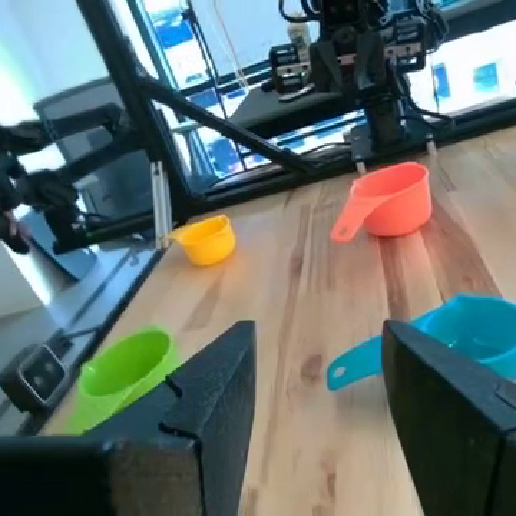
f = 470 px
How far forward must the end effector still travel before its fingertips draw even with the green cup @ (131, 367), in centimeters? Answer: 24.4 centimeters
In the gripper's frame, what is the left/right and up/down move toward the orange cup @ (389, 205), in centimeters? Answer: right 9.9 centimeters; down 6.1 centimeters
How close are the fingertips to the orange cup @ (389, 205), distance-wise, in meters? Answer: 0.389 meters
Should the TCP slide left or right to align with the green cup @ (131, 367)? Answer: left
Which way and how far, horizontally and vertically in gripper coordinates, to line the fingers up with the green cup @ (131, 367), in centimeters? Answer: left 14.0 centimeters; down 17.1 centimeters
